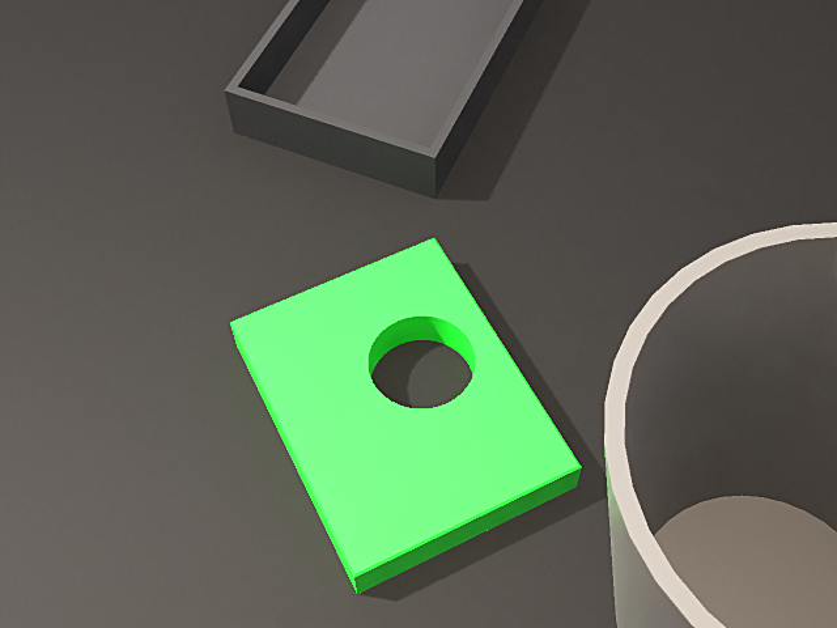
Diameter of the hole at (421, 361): 25 mm
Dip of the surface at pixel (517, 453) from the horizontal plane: 0 degrees
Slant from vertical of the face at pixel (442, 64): 90 degrees
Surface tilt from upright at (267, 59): 1 degree
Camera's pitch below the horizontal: 57 degrees
